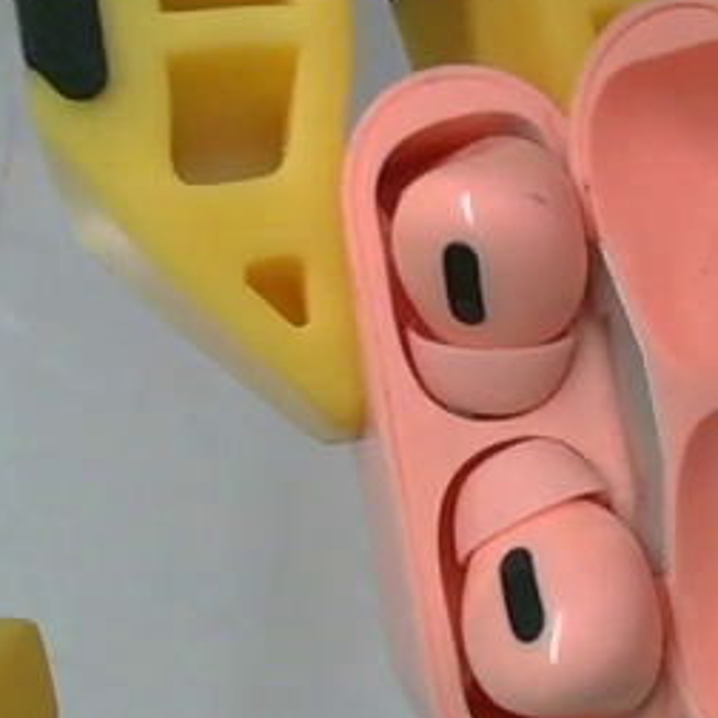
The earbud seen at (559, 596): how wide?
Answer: 0.6 in.
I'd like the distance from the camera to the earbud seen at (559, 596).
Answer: 3.1 in.
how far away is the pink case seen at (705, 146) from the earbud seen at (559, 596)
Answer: 1.4 in.
